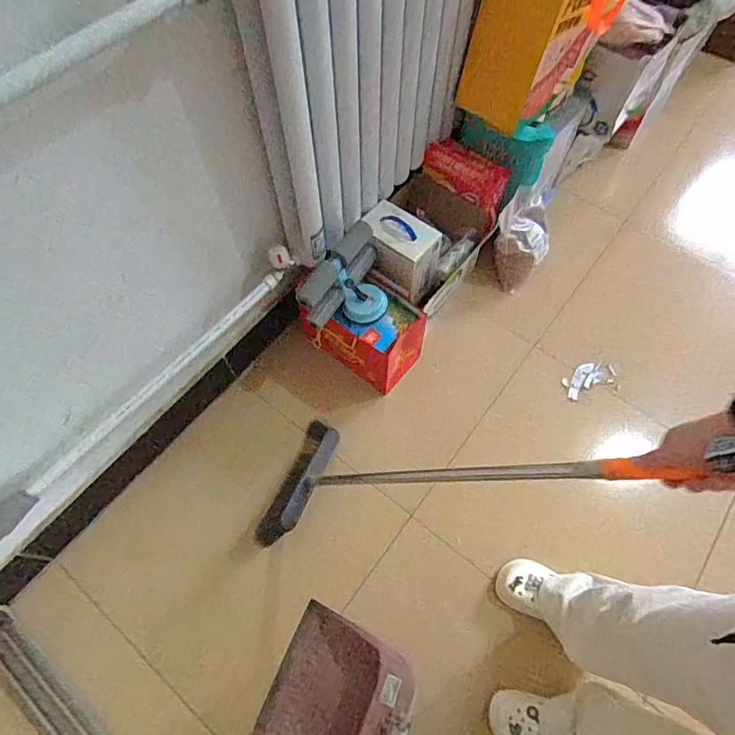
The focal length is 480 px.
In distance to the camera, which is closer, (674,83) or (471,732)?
(471,732)

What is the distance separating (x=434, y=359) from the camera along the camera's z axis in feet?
4.50

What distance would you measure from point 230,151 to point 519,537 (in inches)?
43.20

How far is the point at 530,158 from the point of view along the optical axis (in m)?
1.32

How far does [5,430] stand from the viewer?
88.6 centimetres

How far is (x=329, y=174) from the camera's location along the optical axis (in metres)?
1.04

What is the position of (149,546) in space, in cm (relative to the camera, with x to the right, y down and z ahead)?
(-51.2, 42.2, 113.7)

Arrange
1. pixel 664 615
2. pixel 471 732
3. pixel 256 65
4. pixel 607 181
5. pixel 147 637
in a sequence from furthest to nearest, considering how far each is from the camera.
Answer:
pixel 607 181 > pixel 147 637 > pixel 471 732 > pixel 256 65 > pixel 664 615

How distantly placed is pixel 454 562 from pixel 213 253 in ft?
2.84

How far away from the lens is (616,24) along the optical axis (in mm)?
1206

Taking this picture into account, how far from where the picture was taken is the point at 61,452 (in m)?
0.96

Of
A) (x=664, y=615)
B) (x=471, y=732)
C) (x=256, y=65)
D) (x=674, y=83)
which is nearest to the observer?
(x=664, y=615)

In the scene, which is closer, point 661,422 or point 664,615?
point 664,615

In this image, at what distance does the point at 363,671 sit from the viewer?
958 mm

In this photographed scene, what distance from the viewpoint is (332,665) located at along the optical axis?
100.8 centimetres

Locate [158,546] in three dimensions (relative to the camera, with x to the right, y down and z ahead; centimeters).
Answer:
(-49.4, 42.3, 114.4)

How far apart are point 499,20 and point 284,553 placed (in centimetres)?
126.4

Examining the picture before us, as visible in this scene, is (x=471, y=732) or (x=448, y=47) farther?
(x=448, y=47)

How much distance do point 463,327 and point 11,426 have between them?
109.5 centimetres

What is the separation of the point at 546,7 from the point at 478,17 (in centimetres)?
14.0

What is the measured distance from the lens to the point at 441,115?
1.20 meters

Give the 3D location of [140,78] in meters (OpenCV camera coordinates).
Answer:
(-0.334, -0.426, 0.712)

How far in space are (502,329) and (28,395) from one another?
3.837 feet
